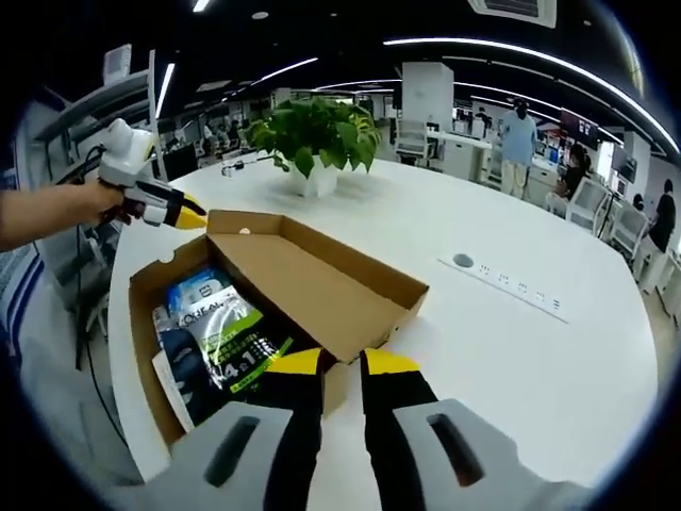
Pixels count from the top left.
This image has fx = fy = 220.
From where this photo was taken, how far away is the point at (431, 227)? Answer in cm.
Roughly 47.7 centimeters.
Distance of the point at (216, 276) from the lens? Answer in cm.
That's 30.4 centimeters.
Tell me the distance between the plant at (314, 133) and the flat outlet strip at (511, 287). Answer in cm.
roughly 54.2 centimeters
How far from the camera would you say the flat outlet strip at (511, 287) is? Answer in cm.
The depth is 30.6 centimeters.
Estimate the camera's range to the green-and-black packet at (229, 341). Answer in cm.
It's roughly 18.5 centimeters from the lens.
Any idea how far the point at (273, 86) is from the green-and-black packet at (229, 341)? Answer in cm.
Around 727.5 centimeters.
